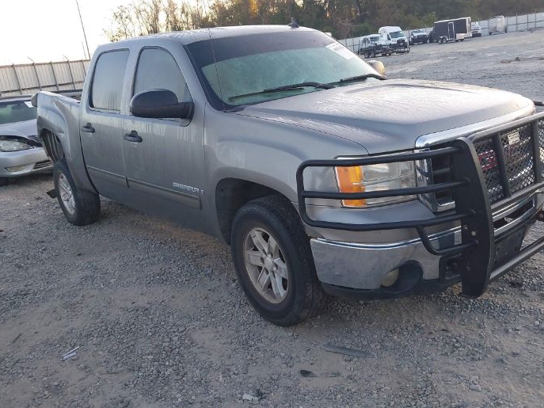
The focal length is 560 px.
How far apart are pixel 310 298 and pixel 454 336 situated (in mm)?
884

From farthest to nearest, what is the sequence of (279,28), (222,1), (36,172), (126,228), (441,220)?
1. (222,1)
2. (36,172)
3. (126,228)
4. (279,28)
5. (441,220)

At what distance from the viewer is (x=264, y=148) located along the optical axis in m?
3.41

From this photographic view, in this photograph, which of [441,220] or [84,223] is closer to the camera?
[441,220]

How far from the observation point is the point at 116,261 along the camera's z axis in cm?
540

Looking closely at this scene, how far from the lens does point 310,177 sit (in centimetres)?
309

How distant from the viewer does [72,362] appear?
367cm

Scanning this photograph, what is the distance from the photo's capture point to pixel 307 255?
331 cm

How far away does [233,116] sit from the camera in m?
3.72

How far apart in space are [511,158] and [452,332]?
110 centimetres

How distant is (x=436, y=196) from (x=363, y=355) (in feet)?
3.38

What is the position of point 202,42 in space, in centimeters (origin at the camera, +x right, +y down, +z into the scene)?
(-54, -126, 436)

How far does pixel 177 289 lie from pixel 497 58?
2256 cm

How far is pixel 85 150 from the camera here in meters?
5.69

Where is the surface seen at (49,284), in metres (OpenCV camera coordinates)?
(-1.97, 0.71, 5.06)

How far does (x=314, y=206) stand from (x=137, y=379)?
1476mm

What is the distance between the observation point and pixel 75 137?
585 cm

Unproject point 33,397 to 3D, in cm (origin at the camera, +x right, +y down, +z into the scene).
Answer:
(-138, 112, 333)

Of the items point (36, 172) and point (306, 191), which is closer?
point (306, 191)

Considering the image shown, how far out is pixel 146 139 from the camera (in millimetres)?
4566

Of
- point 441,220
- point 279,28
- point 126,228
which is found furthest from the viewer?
point 126,228

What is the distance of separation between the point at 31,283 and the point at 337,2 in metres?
70.8

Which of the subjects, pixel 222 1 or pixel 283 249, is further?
pixel 222 1
